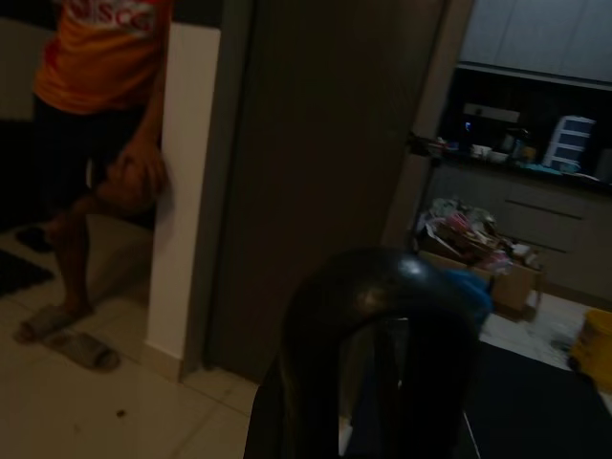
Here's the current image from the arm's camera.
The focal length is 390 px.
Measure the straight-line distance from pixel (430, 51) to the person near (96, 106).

94.7 cm

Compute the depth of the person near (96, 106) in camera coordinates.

114.3 cm

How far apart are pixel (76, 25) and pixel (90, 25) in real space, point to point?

4.7 cm

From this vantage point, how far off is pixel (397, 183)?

100.6 cm

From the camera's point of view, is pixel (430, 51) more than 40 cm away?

yep

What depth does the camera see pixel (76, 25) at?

107.0 cm

